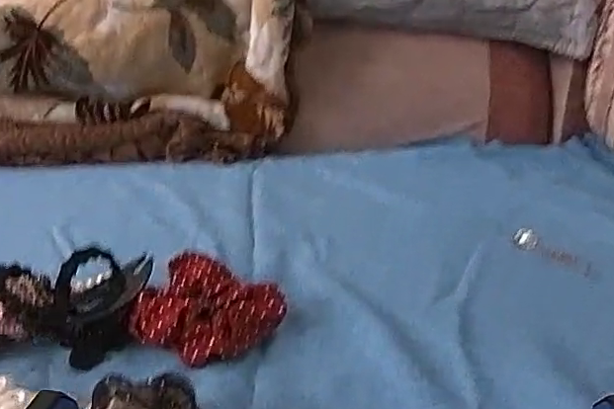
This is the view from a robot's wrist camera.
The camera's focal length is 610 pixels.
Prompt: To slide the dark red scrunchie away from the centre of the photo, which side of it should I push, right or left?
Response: Right

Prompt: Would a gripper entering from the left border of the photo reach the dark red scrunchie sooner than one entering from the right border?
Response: Yes

